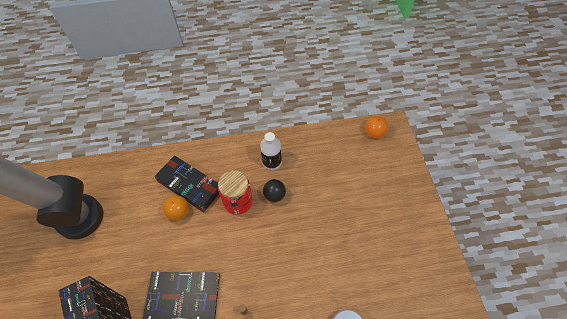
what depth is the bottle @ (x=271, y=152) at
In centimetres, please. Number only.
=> 111.9
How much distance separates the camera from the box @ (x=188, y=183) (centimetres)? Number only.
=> 114.8
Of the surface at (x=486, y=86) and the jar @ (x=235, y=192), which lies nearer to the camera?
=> jar @ (x=235, y=192)
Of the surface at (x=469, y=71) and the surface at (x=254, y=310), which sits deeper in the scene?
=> surface at (x=469, y=71)
